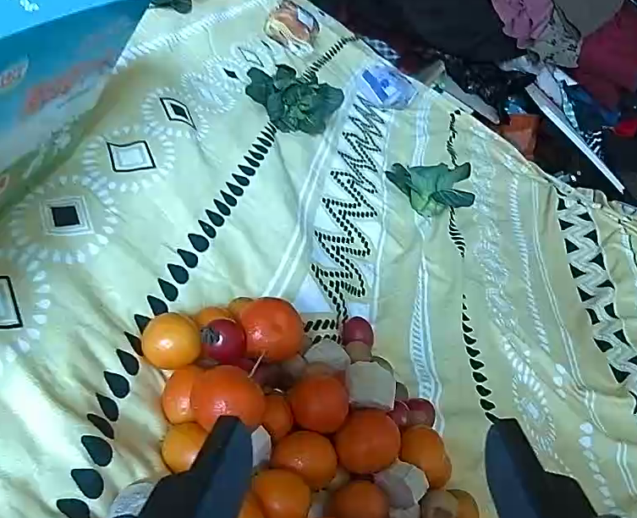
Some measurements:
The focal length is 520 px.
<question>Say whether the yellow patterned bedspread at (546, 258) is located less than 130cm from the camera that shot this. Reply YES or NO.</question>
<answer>YES</answer>
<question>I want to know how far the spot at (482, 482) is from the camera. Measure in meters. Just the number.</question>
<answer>0.390</answer>
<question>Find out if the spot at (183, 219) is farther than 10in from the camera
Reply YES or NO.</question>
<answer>YES</answer>
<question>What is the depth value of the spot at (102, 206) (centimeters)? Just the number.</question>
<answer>35.8</answer>
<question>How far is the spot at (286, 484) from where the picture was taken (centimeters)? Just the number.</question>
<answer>27.5</answer>
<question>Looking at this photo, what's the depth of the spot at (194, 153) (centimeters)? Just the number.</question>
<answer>46.1</answer>
